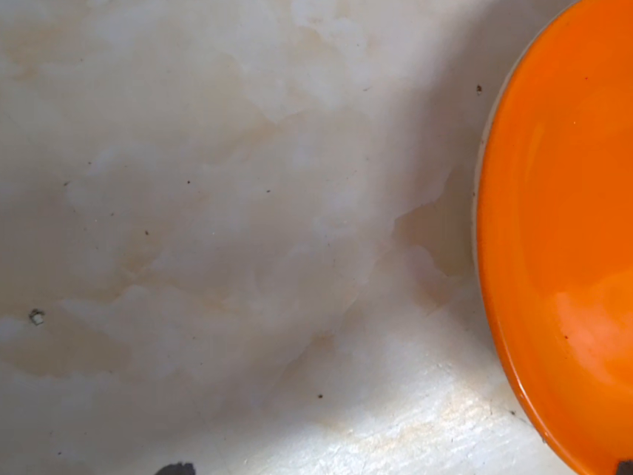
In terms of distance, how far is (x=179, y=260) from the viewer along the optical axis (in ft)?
0.48

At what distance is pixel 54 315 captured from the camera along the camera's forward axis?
142 millimetres

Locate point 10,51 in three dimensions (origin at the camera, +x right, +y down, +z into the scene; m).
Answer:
(-0.076, -0.045, 0.139)

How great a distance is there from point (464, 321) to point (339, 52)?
0.09 meters

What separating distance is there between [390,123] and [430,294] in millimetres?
52

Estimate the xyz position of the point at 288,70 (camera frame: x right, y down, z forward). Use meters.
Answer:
(-0.007, -0.046, 0.148)

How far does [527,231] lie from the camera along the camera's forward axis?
0.15 meters

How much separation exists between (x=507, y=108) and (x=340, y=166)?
0.05 metres

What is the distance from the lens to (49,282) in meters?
0.14

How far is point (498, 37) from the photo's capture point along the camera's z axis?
0.16 m

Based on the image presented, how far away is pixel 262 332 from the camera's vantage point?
0.487 feet

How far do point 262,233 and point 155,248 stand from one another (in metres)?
0.03

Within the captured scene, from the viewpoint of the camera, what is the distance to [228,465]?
148mm

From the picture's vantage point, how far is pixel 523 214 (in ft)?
0.49

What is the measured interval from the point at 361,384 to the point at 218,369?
42 mm

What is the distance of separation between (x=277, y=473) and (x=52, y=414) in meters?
0.06

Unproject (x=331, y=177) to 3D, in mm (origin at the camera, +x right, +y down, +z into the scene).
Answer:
(6, -17, 150)

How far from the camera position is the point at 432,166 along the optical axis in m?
0.15
